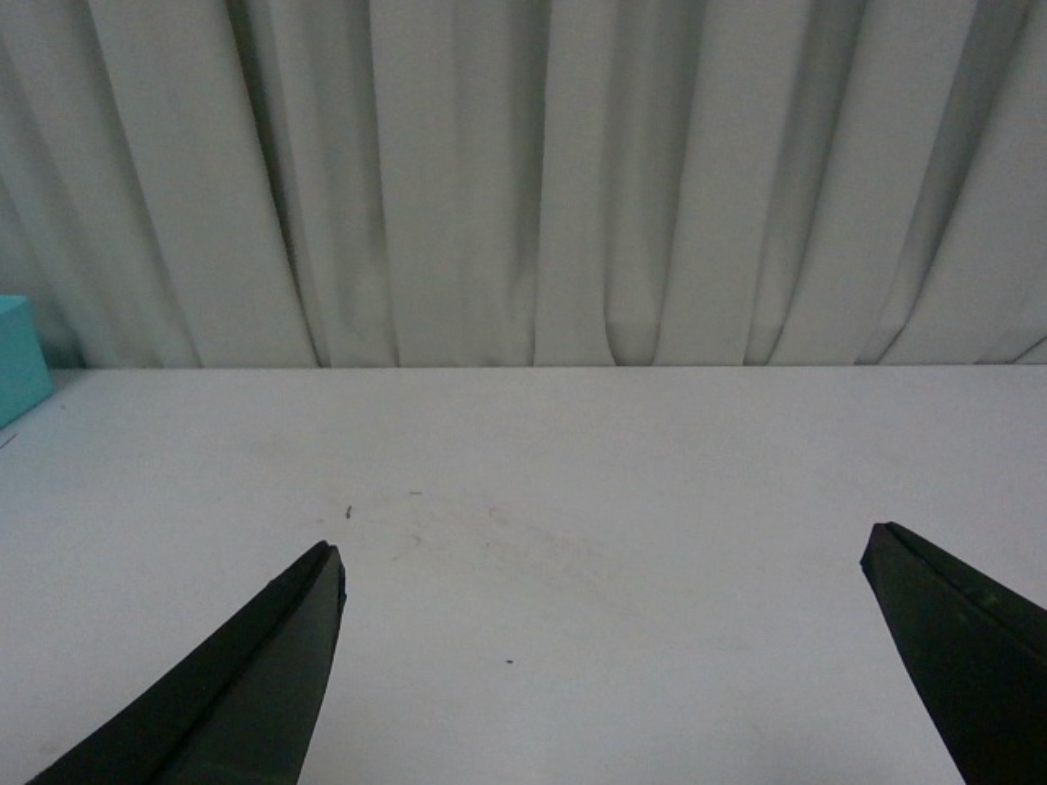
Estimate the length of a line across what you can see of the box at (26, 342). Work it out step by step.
True size ≈ 10.6 cm
Opposite edges: (26, 298), (26, 412)
Size in the image = 412 − 298 = 114 px
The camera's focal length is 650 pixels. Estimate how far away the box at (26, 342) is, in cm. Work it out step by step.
Distance = focal length × true size ÷ size in the image = 650 × 10.6 ÷ 114 = 60.4 cm
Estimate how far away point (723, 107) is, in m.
0.516
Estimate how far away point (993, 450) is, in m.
0.572
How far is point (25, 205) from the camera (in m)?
0.566
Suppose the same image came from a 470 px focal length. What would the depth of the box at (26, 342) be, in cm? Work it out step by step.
Distance = focal length × true size ÷ size in the image = 470 × 10.6 ÷ 114 = 43.7 cm
